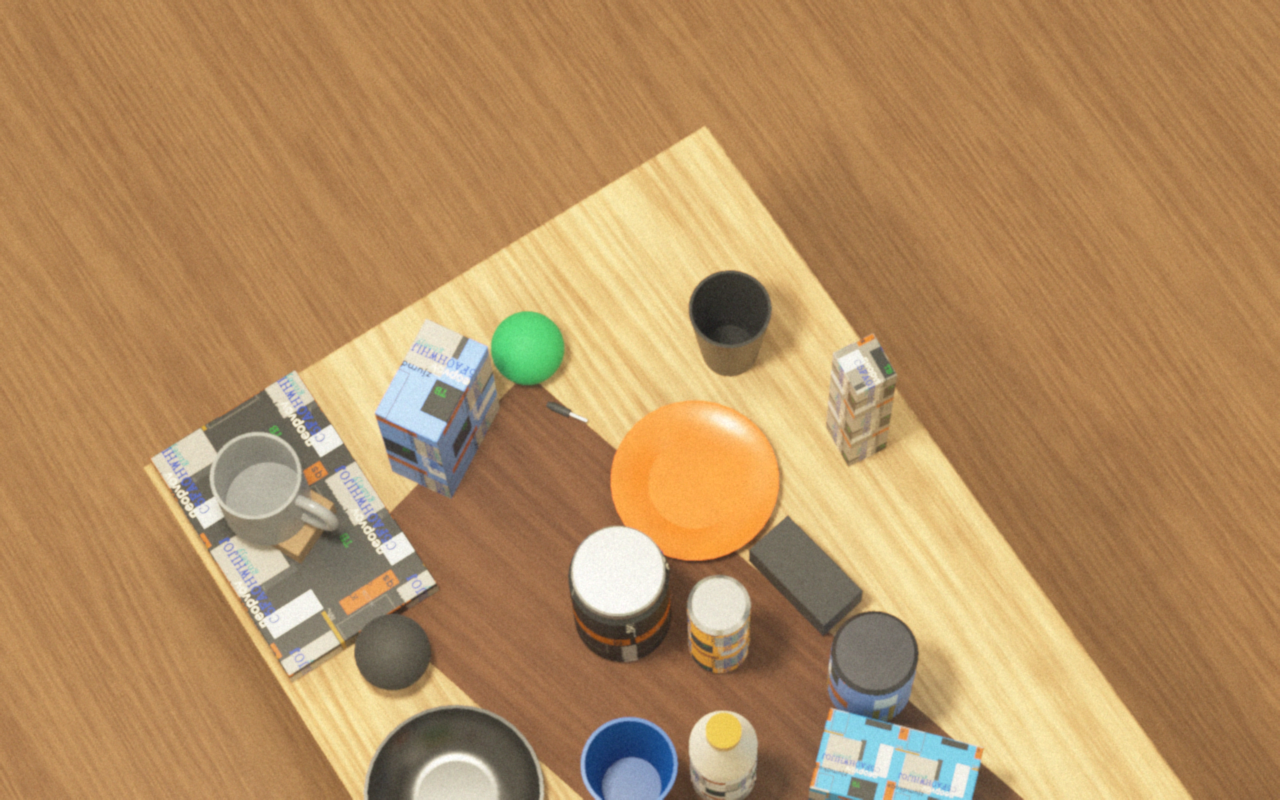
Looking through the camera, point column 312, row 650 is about 9.3 feet away.
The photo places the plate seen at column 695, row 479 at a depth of 9.5 feet.
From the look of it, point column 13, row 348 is 12.0 feet from the camera.
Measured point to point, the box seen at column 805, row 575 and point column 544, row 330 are 1.0 feet apart.
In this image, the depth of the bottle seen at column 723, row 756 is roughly 8.8 feet.
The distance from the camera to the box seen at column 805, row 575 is 9.3 feet.
